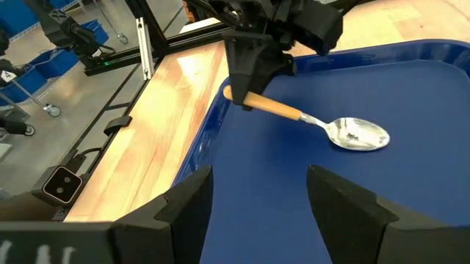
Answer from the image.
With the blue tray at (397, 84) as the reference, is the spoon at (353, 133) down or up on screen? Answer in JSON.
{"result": "down"}
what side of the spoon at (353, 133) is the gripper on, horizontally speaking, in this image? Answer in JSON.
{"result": "left"}
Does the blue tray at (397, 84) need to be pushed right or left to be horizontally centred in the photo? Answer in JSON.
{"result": "left"}
